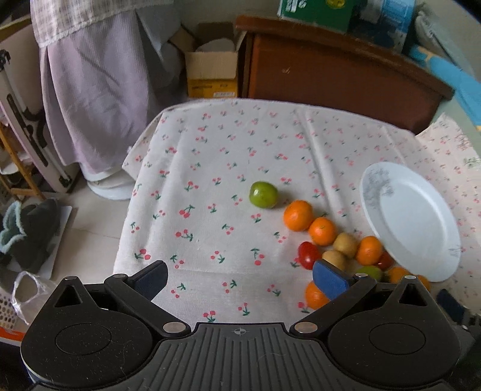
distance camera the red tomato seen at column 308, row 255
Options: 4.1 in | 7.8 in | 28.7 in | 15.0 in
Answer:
7.8 in
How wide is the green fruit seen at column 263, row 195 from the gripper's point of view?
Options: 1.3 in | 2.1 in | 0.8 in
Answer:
1.3 in
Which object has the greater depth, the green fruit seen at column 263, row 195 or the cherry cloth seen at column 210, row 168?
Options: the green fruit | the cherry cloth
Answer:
the cherry cloth
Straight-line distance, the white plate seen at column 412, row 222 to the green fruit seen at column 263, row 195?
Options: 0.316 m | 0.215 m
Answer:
0.215 m
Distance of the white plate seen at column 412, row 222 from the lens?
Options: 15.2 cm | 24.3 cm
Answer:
24.3 cm
